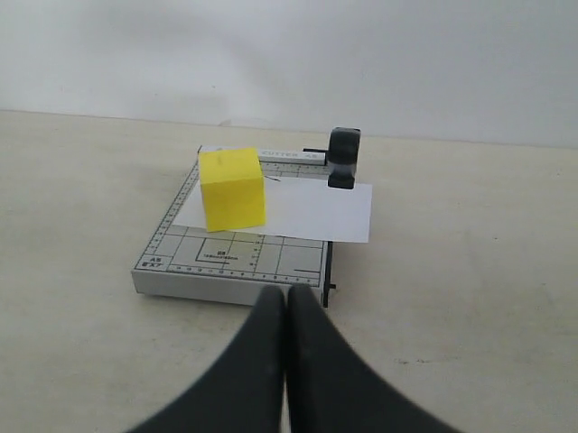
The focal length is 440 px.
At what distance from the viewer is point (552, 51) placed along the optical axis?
1.868 ft

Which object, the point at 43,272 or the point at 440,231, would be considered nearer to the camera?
the point at 43,272

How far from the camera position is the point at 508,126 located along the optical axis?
25.21 inches

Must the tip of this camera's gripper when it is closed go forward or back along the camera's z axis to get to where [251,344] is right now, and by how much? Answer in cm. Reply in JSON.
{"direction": "back", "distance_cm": 3.5}

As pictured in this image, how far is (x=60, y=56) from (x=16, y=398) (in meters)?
0.527

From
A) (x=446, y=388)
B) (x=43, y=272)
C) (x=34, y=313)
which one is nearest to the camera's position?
(x=446, y=388)

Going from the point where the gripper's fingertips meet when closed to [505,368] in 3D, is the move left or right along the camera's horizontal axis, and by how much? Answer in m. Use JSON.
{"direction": "right", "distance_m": 0.178}

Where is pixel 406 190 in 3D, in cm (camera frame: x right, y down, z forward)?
(15.1, -0.9, 56.7)

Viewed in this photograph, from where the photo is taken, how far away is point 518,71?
0.592m

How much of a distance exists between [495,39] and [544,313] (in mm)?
349

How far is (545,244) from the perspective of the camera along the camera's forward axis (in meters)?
0.484

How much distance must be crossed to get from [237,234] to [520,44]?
17.07 inches

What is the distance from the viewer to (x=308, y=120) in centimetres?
68.7

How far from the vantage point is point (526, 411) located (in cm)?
33.7

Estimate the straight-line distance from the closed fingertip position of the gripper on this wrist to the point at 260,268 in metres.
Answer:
0.291

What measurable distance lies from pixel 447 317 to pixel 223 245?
8.61 inches

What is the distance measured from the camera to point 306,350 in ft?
0.275

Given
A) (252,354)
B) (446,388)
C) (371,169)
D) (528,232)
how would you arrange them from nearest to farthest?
(252,354)
(446,388)
(528,232)
(371,169)

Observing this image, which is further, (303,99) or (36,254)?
(303,99)

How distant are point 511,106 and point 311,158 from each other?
0.985 feet

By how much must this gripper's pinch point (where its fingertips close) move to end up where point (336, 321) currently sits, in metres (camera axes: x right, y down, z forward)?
(0.045, 0.081, 0.286)

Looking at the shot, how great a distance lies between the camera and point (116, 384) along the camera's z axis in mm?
360

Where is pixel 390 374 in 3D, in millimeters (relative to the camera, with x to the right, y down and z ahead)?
(83, 144, 363)

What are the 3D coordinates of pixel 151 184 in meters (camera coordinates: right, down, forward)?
(-0.180, -0.017, 0.588)

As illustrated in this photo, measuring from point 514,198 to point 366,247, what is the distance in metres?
0.209

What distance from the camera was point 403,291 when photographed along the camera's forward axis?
1.421ft
